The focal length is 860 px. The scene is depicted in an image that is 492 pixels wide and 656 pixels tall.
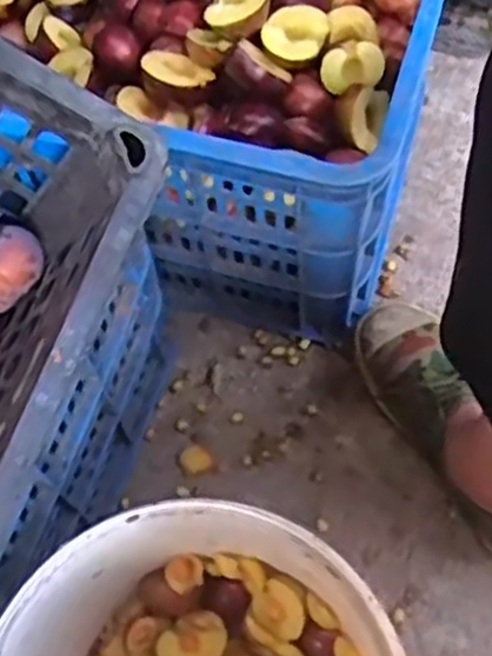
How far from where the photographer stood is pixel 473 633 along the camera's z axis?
737 millimetres

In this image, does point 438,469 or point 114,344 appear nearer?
point 114,344

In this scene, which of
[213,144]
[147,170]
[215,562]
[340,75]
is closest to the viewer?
[147,170]

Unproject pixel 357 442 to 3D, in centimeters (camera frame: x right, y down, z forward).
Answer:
(10.4, 10.6, 80.3)

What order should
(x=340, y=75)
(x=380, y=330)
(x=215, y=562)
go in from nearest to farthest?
(x=215, y=562) → (x=340, y=75) → (x=380, y=330)

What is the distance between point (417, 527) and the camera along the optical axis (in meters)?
0.783

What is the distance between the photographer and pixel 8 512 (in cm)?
57.7

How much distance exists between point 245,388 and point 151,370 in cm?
9.3

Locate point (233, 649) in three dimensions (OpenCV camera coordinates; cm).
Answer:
(-1.0, 24.8, 66.9)

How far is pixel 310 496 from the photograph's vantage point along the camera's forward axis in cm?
80.0

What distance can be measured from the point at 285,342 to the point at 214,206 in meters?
0.212

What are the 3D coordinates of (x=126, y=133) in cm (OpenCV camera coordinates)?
(-6.5, -10.6, 46.5)

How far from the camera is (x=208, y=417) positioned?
82.2 centimetres

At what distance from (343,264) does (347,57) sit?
177mm

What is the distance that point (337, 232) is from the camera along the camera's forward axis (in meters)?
0.651

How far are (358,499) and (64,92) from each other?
0.485 metres

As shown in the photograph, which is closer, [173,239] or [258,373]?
[173,239]

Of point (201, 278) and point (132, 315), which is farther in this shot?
point (201, 278)

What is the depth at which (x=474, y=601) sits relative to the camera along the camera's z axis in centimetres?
74.5

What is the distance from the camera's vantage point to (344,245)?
26.38 inches

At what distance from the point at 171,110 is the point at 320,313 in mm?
247

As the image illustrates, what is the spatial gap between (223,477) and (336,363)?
0.157 m

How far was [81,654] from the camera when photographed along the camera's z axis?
67.4cm
